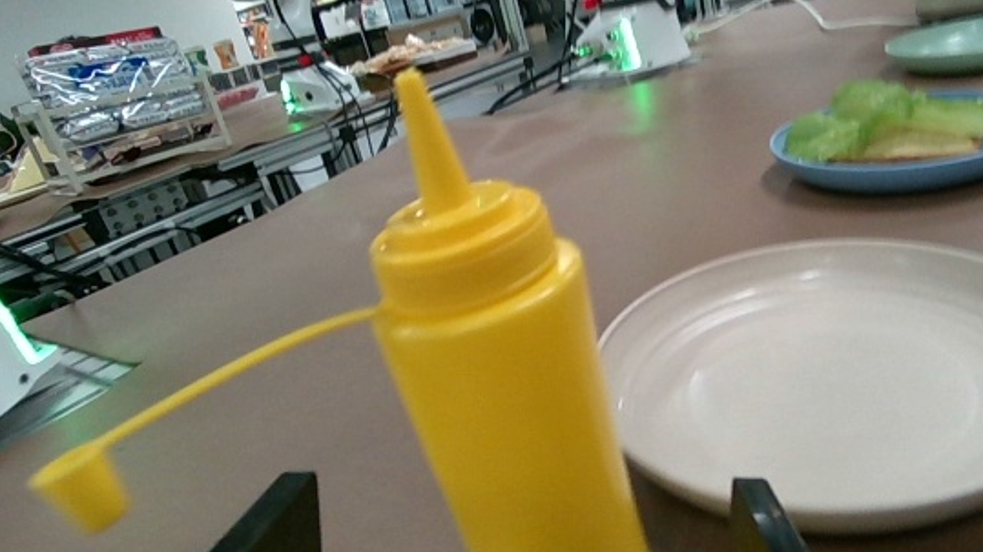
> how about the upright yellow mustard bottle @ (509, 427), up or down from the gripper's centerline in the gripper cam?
up
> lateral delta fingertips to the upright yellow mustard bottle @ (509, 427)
0.002 metres left
